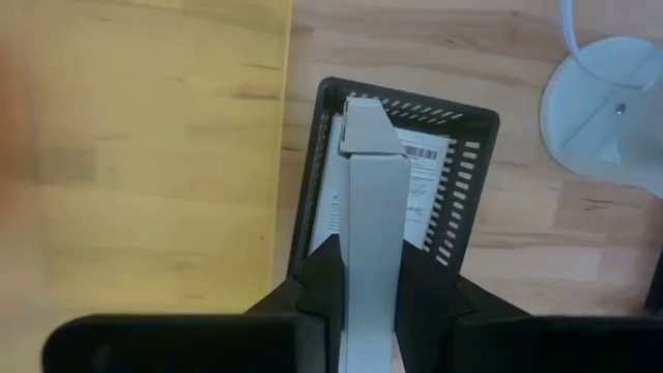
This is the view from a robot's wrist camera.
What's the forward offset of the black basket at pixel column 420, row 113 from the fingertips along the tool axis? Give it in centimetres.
13 cm.
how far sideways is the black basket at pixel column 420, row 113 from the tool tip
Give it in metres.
Right by 0.05 m.
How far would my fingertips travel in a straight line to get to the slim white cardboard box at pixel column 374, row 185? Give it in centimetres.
4 cm.
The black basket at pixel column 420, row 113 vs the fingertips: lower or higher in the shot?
Higher.
